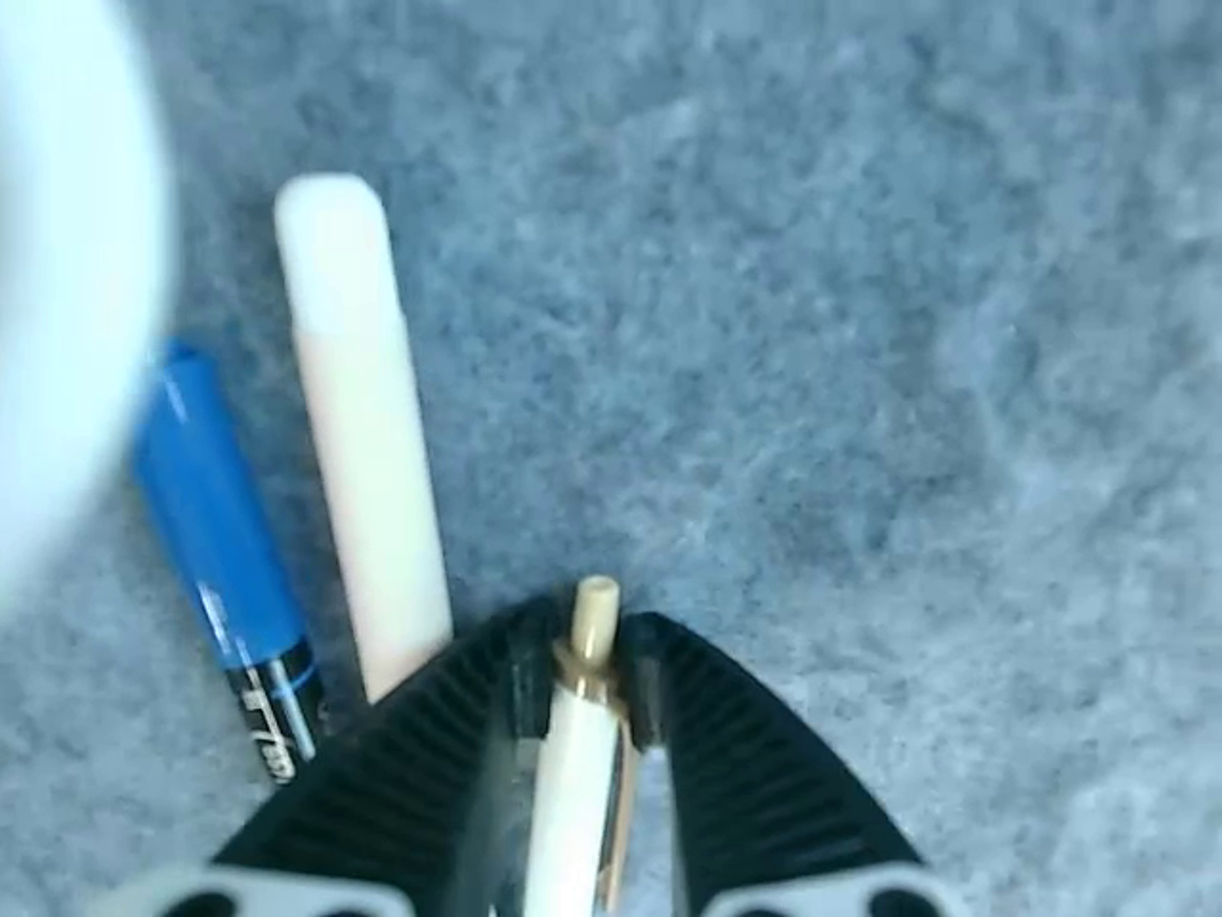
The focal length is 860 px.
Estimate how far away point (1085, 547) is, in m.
0.113
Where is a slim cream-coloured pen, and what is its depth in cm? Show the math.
Position in the image: (350, 329)
Edge pixels: (315, 443), (420, 423)
Apparent size = √((420 − 315)² + (443 − 423)²) = 107 px
Real size ≈ 1.2 cm
Depth = focal length × real size / apparent size = 860 × 1.2 / 107 = 9.6 cm
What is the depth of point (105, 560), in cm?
11.6
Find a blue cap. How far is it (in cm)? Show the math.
Position in the image: (193, 476)
Edge pixels: (158, 374), (259, 661)
Apparent size = √((259 − 158)² + (661 − 374)²) = 304 px
Real size ≈ 3.7 cm
Depth = focal length × real size / apparent size = 860 × 3.7 / 304 = 10.5 cm
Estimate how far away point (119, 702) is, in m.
0.125
